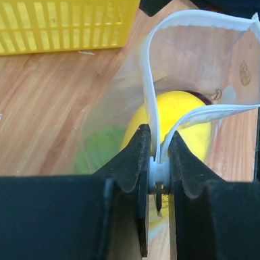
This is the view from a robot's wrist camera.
Q1. Relative to the TCP, is the whitish zipper located at (205,16) off to the right?
A1. Yes

Q2. I need the distance between the fingertips and the lemon located at (170,107). Reply in plain English.
A2. 5.8 cm away.

Q3. Given the gripper's current pointing direction, how far ahead of the fingertips is the whitish zipper located at (205,16)? Reply in plain English.
A3. About 9.9 cm, forward only.

